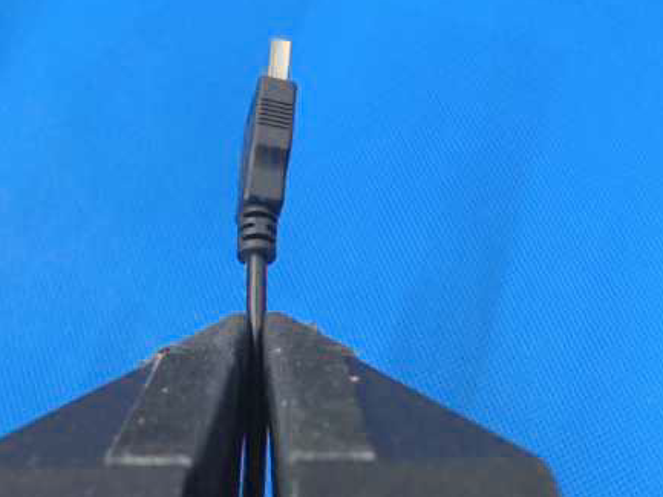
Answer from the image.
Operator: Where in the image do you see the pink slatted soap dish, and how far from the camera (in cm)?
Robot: not visible
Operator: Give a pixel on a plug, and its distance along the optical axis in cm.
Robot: column 268, row 149, 16.8cm
